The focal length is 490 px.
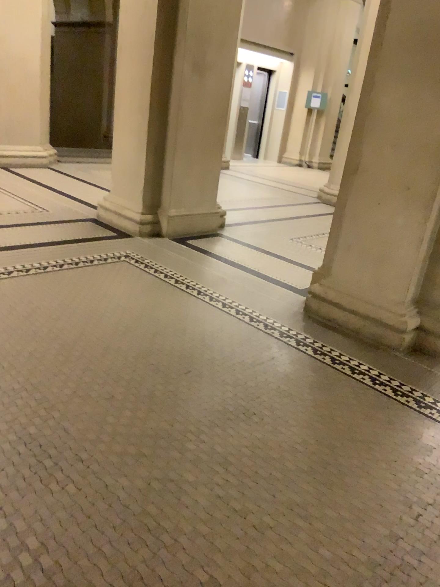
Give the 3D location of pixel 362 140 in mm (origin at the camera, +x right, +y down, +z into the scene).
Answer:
(884, -909, 3020)

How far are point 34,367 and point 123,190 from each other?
288cm

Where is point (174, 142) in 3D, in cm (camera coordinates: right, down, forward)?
(-42, -135, 454)

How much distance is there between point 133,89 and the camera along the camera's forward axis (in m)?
4.48

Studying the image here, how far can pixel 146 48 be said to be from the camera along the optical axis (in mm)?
4258

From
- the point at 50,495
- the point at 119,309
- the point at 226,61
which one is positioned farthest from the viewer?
the point at 226,61

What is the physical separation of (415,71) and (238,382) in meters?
1.98

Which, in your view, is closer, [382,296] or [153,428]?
[153,428]

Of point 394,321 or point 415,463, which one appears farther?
point 394,321

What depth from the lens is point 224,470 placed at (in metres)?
1.81

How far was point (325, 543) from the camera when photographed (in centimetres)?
155

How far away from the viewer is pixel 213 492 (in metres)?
1.70

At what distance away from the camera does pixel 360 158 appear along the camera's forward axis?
3.04m

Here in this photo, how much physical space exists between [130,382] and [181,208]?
9.09ft

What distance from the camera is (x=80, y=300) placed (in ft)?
10.0

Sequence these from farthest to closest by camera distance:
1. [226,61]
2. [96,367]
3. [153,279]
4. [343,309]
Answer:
[226,61]
[153,279]
[343,309]
[96,367]

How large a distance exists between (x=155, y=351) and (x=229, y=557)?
4.18 feet

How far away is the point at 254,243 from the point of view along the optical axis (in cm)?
469

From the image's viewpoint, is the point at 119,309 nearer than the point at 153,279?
Yes

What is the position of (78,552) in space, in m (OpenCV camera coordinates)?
(-0.41, 0.76, 1.41)

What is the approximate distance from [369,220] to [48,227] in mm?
2848

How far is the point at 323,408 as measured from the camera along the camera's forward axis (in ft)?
7.47

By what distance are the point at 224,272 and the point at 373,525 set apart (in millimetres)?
2448
